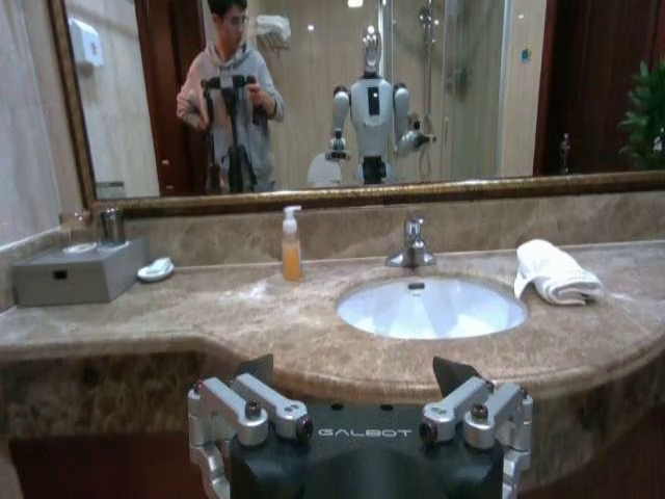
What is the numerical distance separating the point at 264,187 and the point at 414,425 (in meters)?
1.787

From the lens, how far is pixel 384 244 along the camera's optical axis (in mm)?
1057

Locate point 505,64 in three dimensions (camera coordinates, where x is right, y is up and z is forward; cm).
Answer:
(123.4, 102.6, 244.3)

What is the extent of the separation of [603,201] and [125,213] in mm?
1490

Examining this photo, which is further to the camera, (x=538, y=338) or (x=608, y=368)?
(x=538, y=338)

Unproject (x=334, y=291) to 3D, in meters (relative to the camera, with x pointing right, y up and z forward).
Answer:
(-0.009, -0.078, 0.870)

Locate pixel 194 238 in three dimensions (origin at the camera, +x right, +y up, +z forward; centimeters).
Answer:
(-45.3, 3.1, 105.9)

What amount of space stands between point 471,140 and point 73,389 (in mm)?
3104

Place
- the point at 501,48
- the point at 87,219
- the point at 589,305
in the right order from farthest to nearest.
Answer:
the point at 501,48
the point at 87,219
the point at 589,305

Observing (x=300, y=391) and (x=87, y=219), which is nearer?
(x=300, y=391)

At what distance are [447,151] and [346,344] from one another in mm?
2914

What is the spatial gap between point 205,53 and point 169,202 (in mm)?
1222

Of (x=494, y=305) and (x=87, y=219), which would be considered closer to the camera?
(x=494, y=305)

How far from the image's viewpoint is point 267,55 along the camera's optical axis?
2850 millimetres

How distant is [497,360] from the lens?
589 millimetres

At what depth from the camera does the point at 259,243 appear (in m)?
1.060

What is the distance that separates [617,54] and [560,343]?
5.216 ft

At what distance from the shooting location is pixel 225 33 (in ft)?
6.078

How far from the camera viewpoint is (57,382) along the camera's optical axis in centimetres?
78.6

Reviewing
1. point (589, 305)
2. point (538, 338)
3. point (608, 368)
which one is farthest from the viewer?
point (589, 305)

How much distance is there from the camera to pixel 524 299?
0.786 meters

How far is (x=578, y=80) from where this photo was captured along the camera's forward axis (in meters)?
1.848

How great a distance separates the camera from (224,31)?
6.049 ft
